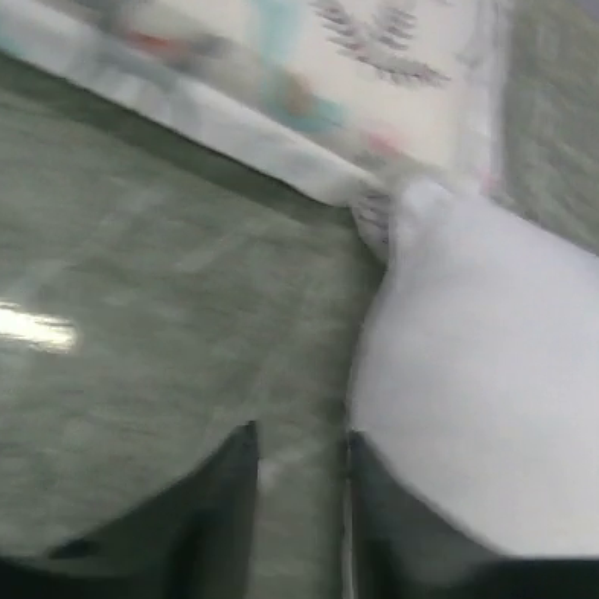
**Question:** lateral delta fingertips to the pillow at [572, 398]
In centimetres, please. Just the number. Use signs: + is left.
**Answer:** -11.7

**Question:** How far away along the pointing direction is the pillow at [572, 398] from the gripper fingertips in centimetres? Just the number.
**Answer:** 8.2

